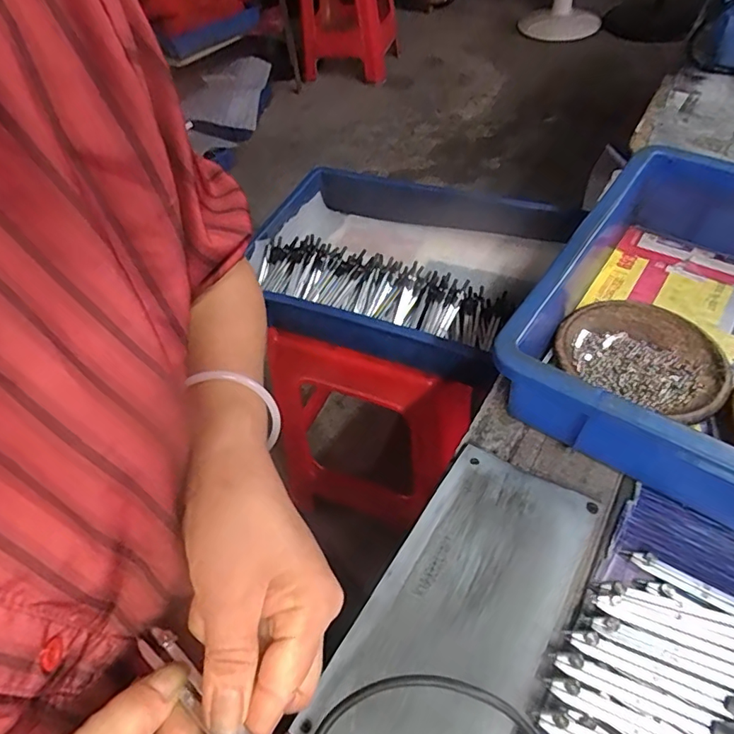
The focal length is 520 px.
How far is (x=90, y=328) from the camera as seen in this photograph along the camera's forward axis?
0.20 metres

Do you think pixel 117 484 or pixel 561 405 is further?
pixel 561 405

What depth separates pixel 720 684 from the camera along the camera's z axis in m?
0.26

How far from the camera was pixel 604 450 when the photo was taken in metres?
0.33

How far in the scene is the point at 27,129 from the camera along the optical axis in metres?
0.17

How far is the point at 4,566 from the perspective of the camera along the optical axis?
0.20 meters

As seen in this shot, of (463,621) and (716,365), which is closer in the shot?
(463,621)

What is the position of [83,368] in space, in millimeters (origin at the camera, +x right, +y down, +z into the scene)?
(-108, 0, 197)

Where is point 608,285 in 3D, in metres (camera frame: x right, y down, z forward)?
(0.208, -0.070, 0.444)

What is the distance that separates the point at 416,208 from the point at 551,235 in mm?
202

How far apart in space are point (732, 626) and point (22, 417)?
355mm

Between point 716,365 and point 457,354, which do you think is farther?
point 457,354

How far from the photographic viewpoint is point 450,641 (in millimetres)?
280

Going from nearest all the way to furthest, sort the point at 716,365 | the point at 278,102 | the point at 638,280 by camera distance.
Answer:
the point at 716,365 → the point at 638,280 → the point at 278,102

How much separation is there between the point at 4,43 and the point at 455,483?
310 mm

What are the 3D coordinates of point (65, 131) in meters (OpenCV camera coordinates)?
(-0.113, -0.088, 0.193)

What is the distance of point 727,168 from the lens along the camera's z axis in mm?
410

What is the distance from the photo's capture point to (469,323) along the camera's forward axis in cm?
61.7

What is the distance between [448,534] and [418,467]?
445 mm

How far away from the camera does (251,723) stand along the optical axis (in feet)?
0.71

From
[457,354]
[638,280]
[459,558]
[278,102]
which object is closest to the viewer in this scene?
[459,558]

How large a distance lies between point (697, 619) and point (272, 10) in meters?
2.10

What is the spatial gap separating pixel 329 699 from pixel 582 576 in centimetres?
16.0
